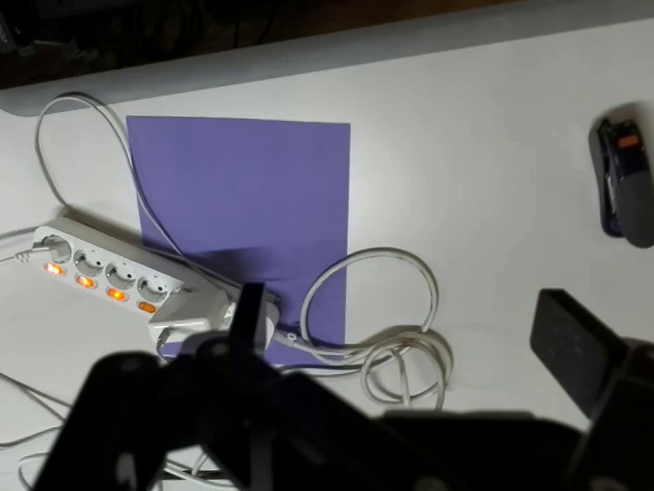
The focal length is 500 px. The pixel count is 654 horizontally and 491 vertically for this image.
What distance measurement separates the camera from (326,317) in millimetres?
642

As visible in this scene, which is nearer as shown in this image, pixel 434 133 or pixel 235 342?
pixel 235 342

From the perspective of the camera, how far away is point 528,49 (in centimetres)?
50.0

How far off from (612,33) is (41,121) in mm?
620

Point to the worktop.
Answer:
(469, 164)

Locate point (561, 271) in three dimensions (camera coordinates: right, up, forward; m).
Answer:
(0.269, -0.029, 0.585)

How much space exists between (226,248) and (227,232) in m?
0.022

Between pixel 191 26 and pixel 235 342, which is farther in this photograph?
pixel 191 26

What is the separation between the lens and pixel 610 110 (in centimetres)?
51.4

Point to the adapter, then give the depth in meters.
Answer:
(190, 311), 0.546 meters

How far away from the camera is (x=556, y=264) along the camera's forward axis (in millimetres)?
582

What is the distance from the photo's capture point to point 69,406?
2.480 feet

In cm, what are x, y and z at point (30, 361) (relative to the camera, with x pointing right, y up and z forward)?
(-44.1, -17.3, 72.9)

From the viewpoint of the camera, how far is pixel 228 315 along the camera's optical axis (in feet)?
1.933

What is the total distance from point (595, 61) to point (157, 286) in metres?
0.542

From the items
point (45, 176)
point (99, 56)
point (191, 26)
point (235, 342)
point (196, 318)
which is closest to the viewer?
point (235, 342)

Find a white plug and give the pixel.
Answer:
(37,254)

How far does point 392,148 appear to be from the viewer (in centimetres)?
55.1

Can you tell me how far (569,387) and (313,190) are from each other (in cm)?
45.6

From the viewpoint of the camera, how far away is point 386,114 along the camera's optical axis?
537 mm

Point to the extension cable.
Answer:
[135, 264]
